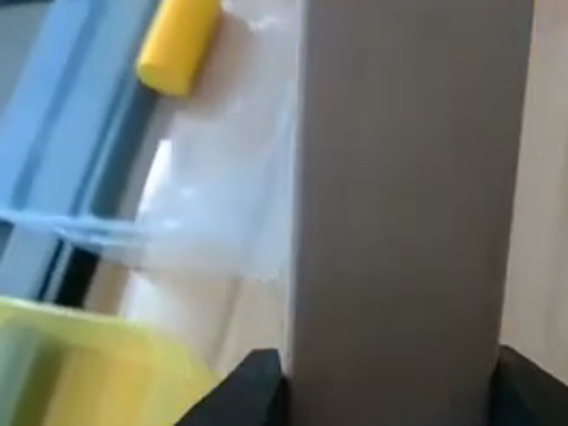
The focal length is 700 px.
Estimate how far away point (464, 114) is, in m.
0.09
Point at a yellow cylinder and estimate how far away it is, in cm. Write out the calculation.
Pixel: (176, 41)
Opposite edges: (151, 21), (208, 44)
Size in pixels = sqrt((208 - 151)^2 + (44 - 21)^2) = 61 px
Actual size: about 3.3 cm
Depth = focal length * actual size / size in pixels = 700 * 3.3 / 61 = 37.9 cm
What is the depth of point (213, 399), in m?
0.09
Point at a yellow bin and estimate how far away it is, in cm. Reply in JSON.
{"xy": [58, 388], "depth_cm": 35.2}
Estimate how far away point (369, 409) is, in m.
0.09
